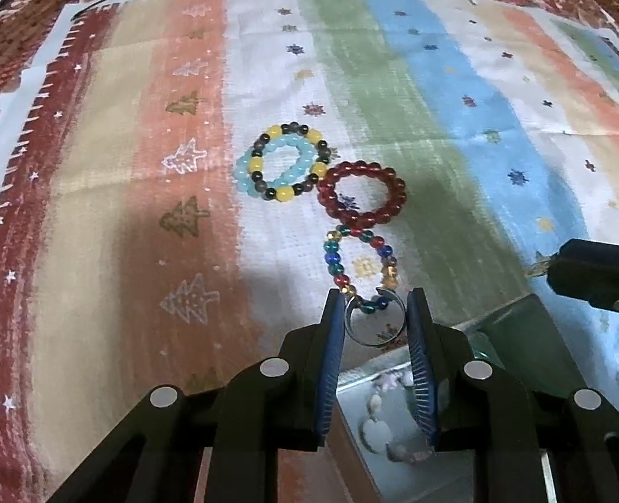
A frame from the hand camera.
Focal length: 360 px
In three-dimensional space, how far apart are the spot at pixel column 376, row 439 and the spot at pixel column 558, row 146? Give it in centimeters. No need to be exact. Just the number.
40
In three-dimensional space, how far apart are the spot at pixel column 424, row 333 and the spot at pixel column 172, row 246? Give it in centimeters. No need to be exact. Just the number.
22
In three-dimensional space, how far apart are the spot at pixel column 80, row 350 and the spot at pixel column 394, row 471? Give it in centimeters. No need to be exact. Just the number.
22
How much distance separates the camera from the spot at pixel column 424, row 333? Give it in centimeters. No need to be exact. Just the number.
9
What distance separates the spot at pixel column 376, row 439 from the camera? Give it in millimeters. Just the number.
204
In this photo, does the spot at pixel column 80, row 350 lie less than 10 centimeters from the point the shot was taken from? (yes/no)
No
